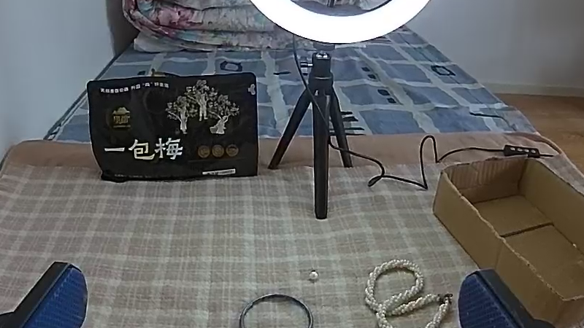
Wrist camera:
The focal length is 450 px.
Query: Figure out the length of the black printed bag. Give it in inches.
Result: Roughly 9.1 in.
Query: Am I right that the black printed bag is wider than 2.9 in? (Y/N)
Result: Y
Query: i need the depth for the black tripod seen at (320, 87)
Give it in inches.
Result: Maybe 21.9 in.
